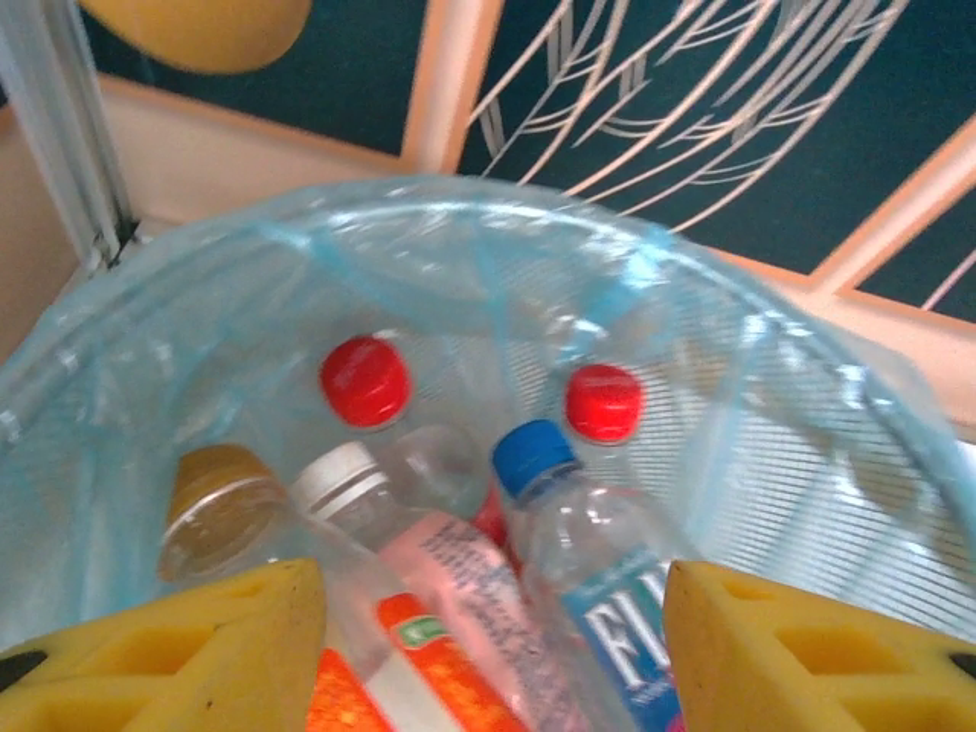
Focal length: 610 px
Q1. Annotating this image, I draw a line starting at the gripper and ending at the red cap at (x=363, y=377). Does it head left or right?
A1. left

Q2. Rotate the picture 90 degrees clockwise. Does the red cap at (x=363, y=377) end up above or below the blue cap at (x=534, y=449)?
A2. above

